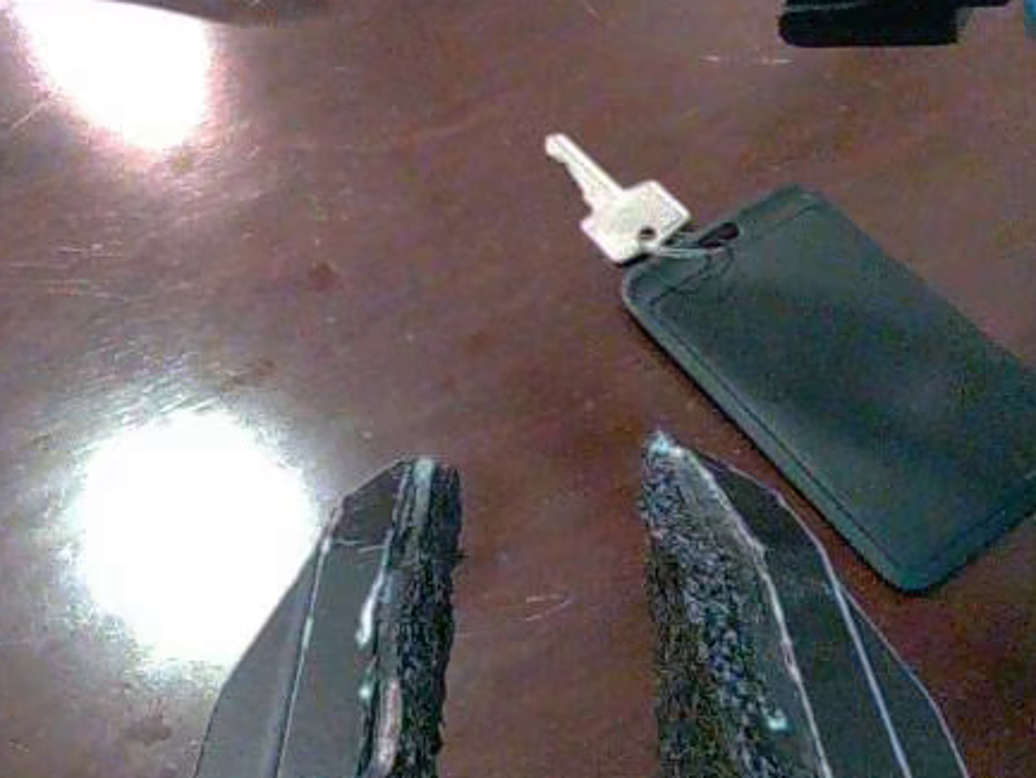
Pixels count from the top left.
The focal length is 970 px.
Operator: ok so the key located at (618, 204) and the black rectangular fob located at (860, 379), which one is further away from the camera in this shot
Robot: The key
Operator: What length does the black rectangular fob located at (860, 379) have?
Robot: 10.4 cm
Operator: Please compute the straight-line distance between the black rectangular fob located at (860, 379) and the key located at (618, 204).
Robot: 8.1 cm
